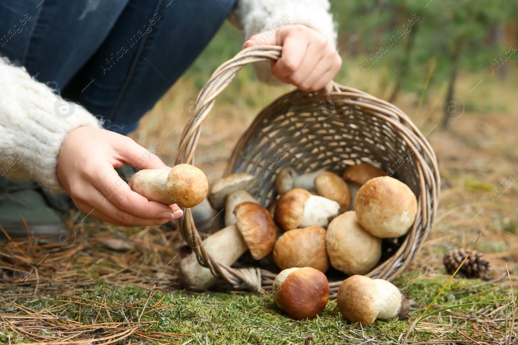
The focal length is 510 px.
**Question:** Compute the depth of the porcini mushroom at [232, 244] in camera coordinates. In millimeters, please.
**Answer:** Looking through the camera, the porcini mushroom at [232, 244] is about 635 millimeters away.

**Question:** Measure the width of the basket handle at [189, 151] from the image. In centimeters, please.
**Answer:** The span of the basket handle at [189, 151] from edge to edge is 24.6 centimeters.

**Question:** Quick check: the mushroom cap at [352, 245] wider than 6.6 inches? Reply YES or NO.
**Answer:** NO

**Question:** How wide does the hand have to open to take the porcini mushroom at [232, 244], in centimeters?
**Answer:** The porcini mushroom at [232, 244] has a width of 5.7 centimeters.

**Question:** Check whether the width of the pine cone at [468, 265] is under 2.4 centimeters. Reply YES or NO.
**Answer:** NO

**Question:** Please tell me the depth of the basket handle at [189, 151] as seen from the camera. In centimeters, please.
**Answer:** The estimated depth of the basket handle at [189, 151] from the camera is 54.1 centimeters.

